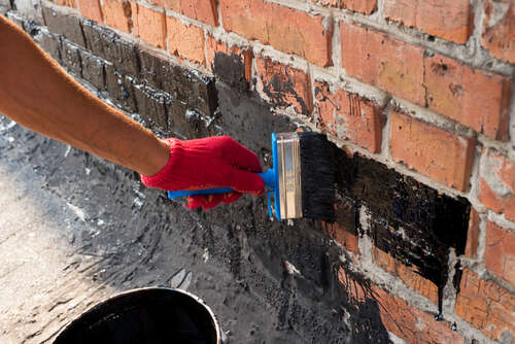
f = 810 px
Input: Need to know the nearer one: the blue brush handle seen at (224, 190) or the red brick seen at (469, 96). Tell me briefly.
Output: The red brick, it seems.
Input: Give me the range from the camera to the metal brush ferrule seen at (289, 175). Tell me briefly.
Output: The camera is 99.4 cm from the metal brush ferrule seen at (289, 175).
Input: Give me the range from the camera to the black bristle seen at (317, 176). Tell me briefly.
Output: The depth is 100.2 cm.
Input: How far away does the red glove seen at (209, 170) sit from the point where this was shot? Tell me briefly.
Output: Maybe 98.1 cm.
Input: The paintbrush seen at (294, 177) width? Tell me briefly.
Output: Something like 10.4 cm.
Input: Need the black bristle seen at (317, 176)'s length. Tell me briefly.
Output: Roughly 10.6 cm at its longest.
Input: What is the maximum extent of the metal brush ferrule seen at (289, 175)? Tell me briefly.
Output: My estimate is 10.3 cm.
